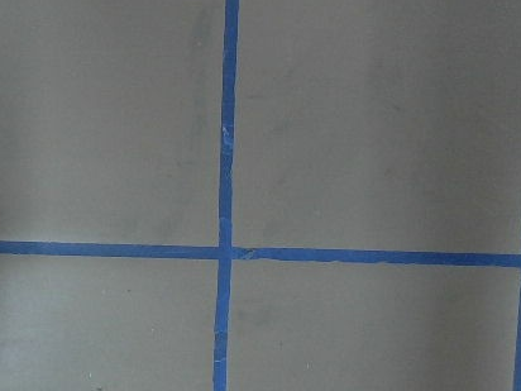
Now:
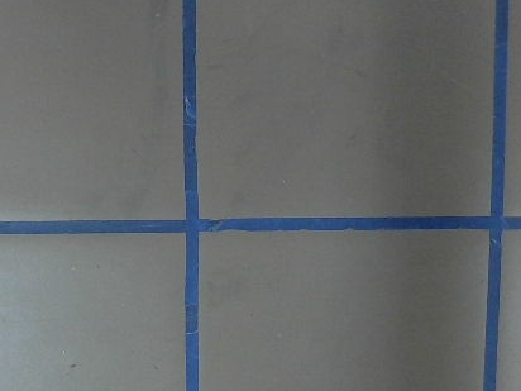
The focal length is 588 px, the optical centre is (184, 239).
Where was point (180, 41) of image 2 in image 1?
[220, 69]
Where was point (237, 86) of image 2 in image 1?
[274, 116]
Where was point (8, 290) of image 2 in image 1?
[37, 311]
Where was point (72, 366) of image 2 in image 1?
[98, 390]
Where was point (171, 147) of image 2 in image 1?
[207, 174]
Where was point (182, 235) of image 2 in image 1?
[215, 263]
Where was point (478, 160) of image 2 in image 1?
[512, 198]
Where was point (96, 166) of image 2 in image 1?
[131, 190]
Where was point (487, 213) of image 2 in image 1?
[519, 251]
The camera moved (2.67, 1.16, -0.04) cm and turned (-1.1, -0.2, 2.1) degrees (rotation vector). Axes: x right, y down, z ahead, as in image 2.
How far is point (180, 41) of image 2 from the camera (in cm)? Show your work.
Same point in image 1: (220, 69)
Lens distortion: small
Without the rotation = (220, 69) rotated by (1.1, 0.2, -2.1) degrees = (216, 55)
Disparity in x = 216 - 180 = 36 px
Pixels from centre = 216 - 184 = 32 px
Depth = (focal length · move right - pixels from centre · move ahead) / disparity = (588 · 2.67 - 32 · (-0.04)) / 36 = (1569.96 - (-1.28)) / 36 = 1571.24 / 36 = 43.6 cm
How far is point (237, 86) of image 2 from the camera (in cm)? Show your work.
Same point in image 1: (274, 116)
Lens distortion: small
Without the rotation = (274, 116) rotated by (1.1, 0.2, -2.1) degrees = (272, 101)
Disparity in x = 272 - 237 = 35 px
Pixels from centre = 272 - 184 = 88 px
Depth = (focal length · move right - pixels from centre · move ahead) / disparity = (588 · 2.67 - 88 · (-0.04)) / 35 = (1569.96 - (-3.52)) / 35 = 1573.48 / 35 = 45.0 cm
